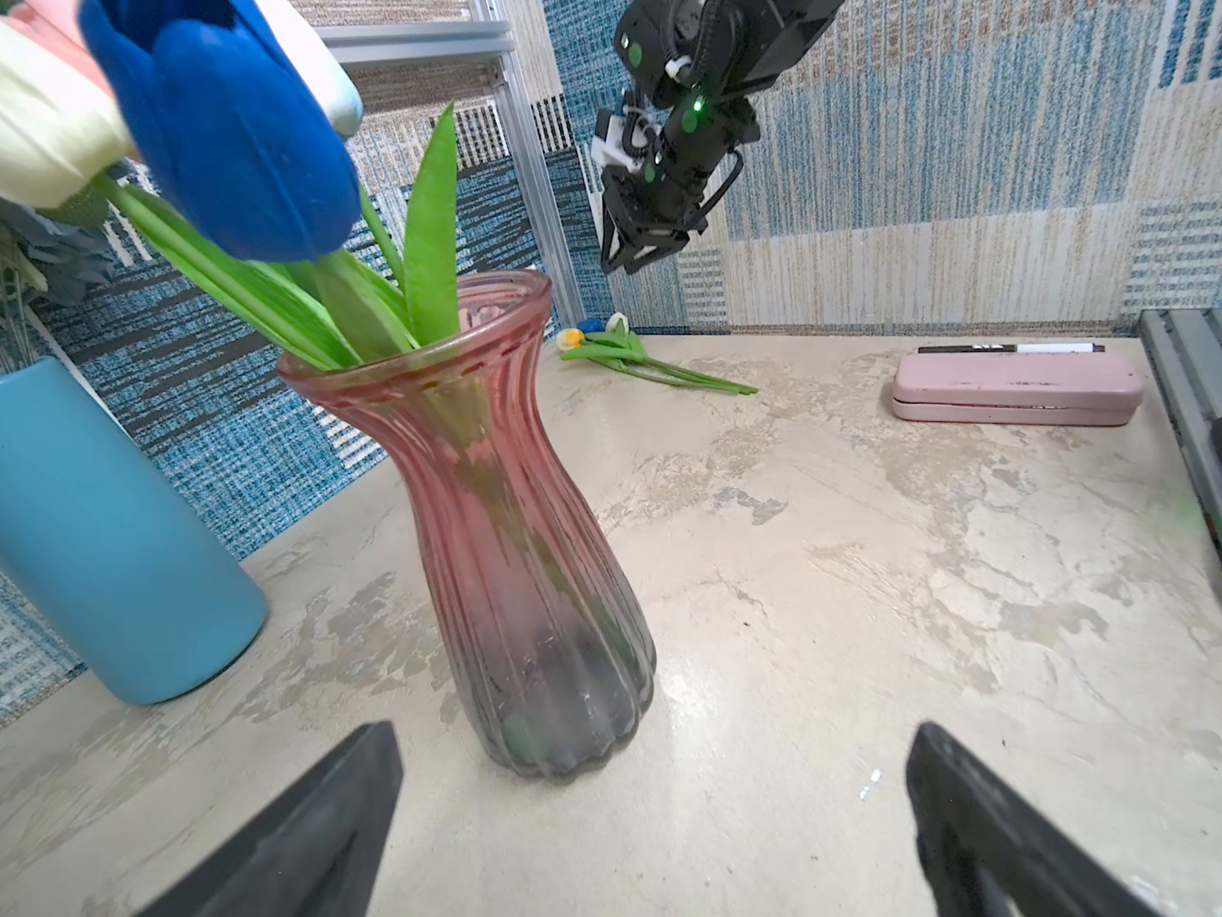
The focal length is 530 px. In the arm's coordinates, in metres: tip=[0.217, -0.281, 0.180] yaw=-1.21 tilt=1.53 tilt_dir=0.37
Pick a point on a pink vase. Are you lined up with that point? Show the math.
Pink vase: at (538, 609)
Going straight down, the gripper lands: below the image
Error right in the image ≈ -0.060 m
Error up in the image ≈ 0.109 m
Image right, in the arm's axes = (cos(yaw), sin(yaw)) = (cos(-1.21), sin(-1.21)) = (0.353, -0.936)
Image up, in the arm's axes = (-sin(yaw), cos(yaw)) = (0.936, 0.353)
Move = error right × image right + error up × image up = -0.060 × (0.353, -0.936) + 0.109 × (0.936, 0.353) = (0.081, 0.095) m
Target = tip + move = (0.217, -0.281) + (0.081, 0.095) = (0.298, -0.186) m
Distance to move = √(0.081² + 0.095²) = 0.125 m
Lined up (within 0.02 m)? 0.125 ≥ 0.02, so no
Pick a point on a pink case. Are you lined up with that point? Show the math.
Pink case: at (950, 387)
Going straight down, the gripper lands: below the image
Error right in the image ≈ 0.234 m
Error up in the image ≈ 0.348 m
Image right, in the arm's axes = (cos(yaw), sin(yaw)) = (cos(-1.21), sin(-1.21)) = (0.353, -0.936)
Image up, in the arm's axes = (-sin(yaw), cos(yaw)) = (0.936, 0.353)
Move = error right × image right + error up × image up = 0.234 × (0.353, -0.936) + 0.348 × (0.936, 0.353) = (0.408, -0.096) m
Target = tip + move = (0.217, -0.281) + (0.408, -0.096) = (0.625, -0.377) m
Distance to move = √(0.408² + (-0.096)²) = 0.419 m
Lined up (within 0.02 m)? 0.419 ≥ 0.02, so no
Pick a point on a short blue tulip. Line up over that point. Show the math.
Short blue tulip: at (240, 146)
Going straight down, the gripper lands: below the image
Error right in the image ≈ -0.048 m
Error up in the image ≈ 0.047 m
Image right, in the arm's axes = (cos(yaw), sin(yaw)) = (cos(-1.21), sin(-1.21)) = (0.353, -0.936)
Image up, in the arm's axes = (-sin(yaw), cos(yaw)) = (0.936, 0.353)
Move = error right × image right + error up × image up = -0.048 × (0.353, -0.936) + 0.047 × (0.936, 0.353) = (0.027, 0.062) m
Target = tip + move = (0.217, -0.281) + (0.027, 0.062) = (0.244, -0.219) m
Distance to move = √(0.027² + 0.062²) = 0.068 m
Lined up to begin with (within 0.02 m)? 0.068 ≥ 0.02, so no
